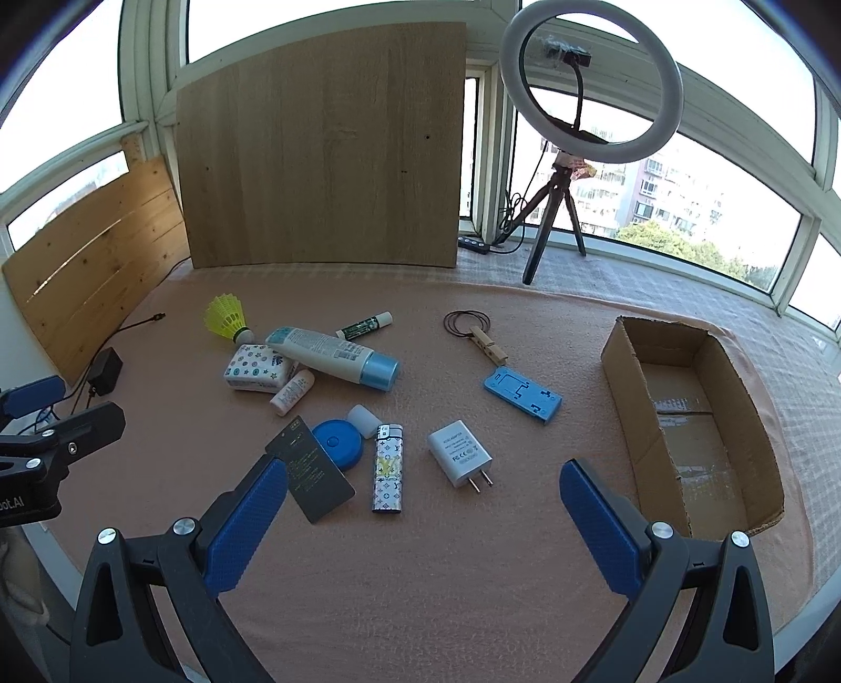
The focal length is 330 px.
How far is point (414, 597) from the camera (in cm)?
19.1
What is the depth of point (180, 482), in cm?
24.2
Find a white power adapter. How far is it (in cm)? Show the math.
Location: (460, 454)
Edge pixels: (444, 470), (482, 446)
Size in pixels = sqrt((482 - 444)**2 + (470 - 446)**2) = 45 px
Real size ~ 3.7 cm
Depth = focal length * real size / size in pixels = 330 * 3.7 / 45 = 27.1 cm
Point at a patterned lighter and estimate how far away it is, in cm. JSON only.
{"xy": [389, 435], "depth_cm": 27.9}
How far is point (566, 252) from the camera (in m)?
0.553
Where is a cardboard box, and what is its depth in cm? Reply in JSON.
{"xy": [687, 363], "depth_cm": 32.8}
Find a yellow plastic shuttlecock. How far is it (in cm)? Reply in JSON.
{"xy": [223, 316], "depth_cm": 35.4}
